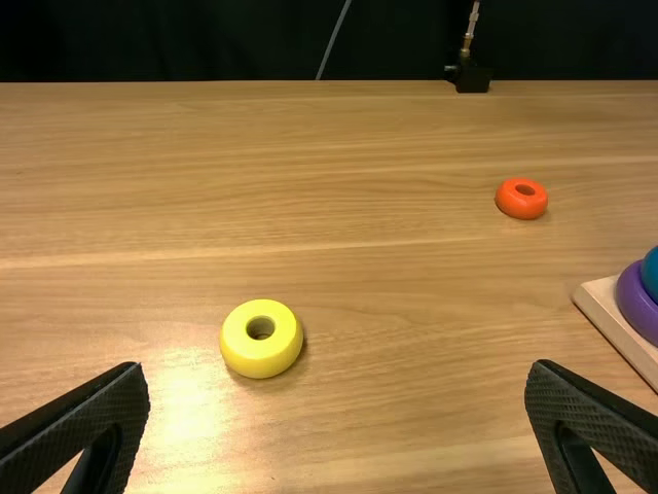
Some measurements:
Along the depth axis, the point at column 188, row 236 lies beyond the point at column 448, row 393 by 91 mm.
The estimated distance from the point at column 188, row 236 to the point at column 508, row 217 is 271 mm.
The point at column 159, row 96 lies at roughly 512 mm from the camera.
